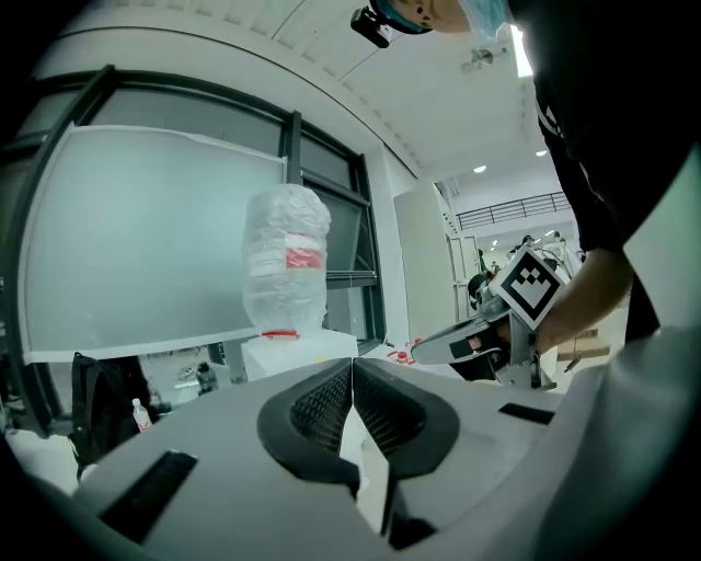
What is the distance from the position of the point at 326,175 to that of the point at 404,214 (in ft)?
3.184

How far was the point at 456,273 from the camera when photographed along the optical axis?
151.0 cm

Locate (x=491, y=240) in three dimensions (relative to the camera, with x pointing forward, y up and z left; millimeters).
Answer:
(5543, 1566, -5790)

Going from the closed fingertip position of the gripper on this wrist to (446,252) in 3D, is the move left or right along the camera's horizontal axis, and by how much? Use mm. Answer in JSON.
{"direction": "right", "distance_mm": 847}

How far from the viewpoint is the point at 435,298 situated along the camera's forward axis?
1.423 meters

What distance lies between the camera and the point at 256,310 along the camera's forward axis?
1.486 feet

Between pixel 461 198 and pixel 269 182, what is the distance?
7769mm

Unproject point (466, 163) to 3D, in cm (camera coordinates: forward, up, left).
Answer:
(219.6, 200.3, -200.7)

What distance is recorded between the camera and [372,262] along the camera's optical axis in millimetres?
1827

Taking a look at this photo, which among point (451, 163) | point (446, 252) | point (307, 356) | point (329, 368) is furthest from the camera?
point (451, 163)

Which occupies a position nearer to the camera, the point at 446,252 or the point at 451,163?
the point at 446,252

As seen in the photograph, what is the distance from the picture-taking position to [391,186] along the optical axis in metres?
1.762

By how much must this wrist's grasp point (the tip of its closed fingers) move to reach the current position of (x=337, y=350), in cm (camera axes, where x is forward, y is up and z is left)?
(38.3, -17.2, 4.9)

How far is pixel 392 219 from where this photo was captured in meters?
1.712

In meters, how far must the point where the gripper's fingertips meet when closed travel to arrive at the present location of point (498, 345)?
0.169

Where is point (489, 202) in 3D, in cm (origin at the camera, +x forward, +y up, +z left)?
(531.1, 316.1, -571.4)

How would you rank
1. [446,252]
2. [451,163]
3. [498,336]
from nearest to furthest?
[498,336], [446,252], [451,163]

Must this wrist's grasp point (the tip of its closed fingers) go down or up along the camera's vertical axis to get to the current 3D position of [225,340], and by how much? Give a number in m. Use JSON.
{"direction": "down", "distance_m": 0.314}

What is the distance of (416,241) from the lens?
1542 mm

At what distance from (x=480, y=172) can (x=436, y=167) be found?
192.91 inches

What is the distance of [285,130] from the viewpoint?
1237 mm

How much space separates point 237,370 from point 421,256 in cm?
176.9

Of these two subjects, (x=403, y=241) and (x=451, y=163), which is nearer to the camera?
(x=403, y=241)

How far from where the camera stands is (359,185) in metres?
1.973

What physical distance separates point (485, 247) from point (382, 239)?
258.44 inches

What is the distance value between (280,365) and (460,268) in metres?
1.738
